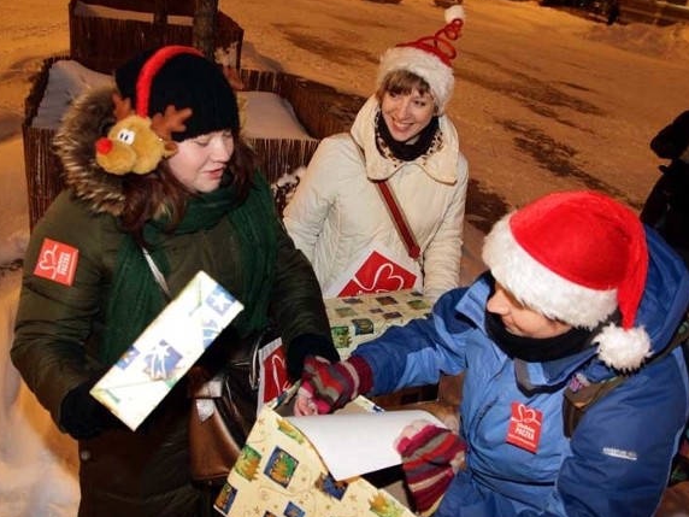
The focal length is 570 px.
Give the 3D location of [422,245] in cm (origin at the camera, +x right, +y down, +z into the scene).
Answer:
(38, -6, 278)

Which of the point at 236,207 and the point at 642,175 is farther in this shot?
the point at 642,175

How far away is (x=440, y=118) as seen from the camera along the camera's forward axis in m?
2.76

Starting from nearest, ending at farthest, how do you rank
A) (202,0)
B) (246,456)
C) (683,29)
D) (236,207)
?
(246,456)
(236,207)
(202,0)
(683,29)

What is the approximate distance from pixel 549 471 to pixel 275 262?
1112mm

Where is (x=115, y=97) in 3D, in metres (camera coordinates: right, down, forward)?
(-0.63, -0.45, 1.59)

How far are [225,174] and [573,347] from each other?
113cm

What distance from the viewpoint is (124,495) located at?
1.93 m

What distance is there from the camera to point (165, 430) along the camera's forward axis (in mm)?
1884

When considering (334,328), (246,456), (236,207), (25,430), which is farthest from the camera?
(25,430)

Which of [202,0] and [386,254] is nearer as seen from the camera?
[386,254]

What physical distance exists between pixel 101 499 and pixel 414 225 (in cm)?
168

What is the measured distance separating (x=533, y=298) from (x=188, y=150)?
102 centimetres

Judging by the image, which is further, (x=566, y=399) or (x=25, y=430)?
(x=25, y=430)

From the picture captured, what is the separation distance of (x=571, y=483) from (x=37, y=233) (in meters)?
1.53

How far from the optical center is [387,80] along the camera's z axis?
274 centimetres

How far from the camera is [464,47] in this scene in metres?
15.8

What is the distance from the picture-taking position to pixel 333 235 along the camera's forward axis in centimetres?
276

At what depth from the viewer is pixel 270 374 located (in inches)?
75.8

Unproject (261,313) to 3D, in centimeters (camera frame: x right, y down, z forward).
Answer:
(-29, 20, 204)

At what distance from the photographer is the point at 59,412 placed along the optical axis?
151 centimetres

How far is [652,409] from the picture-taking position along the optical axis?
4.46 ft

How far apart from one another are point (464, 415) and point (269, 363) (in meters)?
0.67
